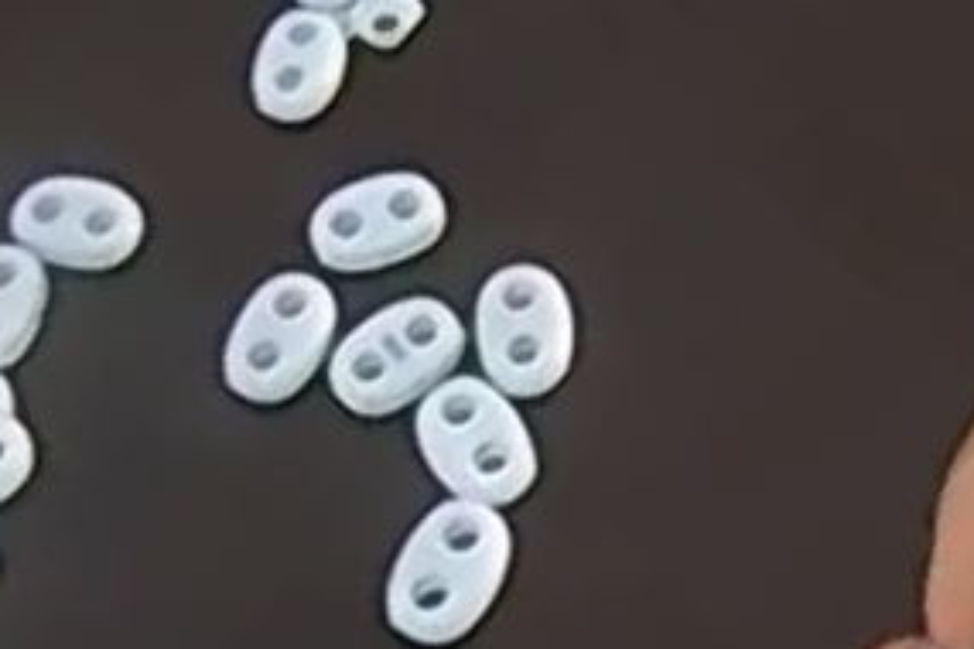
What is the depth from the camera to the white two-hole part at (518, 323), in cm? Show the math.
Edge pixels: (524, 263), (524, 401)
Actual span parallel to the image plane ≈ 2.2 cm
Span in pixels = 401 - 263 = 138 px
Focal length ≈ 2240 px
Depth = focal length * actual span / span in pixels = 2240 * 2.2 / 138 = 35.7 cm
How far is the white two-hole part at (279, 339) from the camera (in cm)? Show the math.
Edge pixels: (312, 273), (247, 403)
Actual span parallel to the image plane ≈ 2.4 cm
Span in pixels = sqrt((312 - 247)^2 + (403 - 273)^2) = 145 px
Depth = focal length * actual span / span in pixels = 2240 * 2.4 / 145 = 37.1 cm
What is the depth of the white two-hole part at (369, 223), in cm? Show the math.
Edge pixels: (309, 246), (445, 200)
Actual span parallel to the image plane ≈ 2.4 cm
Span in pixels = sqrt((445 - 309)^2 + (246 - 200)^2) = 144 px
Depth = focal length * actual span / span in pixels = 2240 * 2.4 / 144 = 37.3 cm
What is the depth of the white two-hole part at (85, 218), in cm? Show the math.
Edge pixels: (7, 225), (146, 226)
Actual span parallel to the image plane ≈ 2.4 cm
Span in pixels = sqrt((146 - 7)^2 + (226 - 225)^2) = 139 px
Depth = focal length * actual span / span in pixels = 2240 * 2.4 / 139 = 38.7 cm
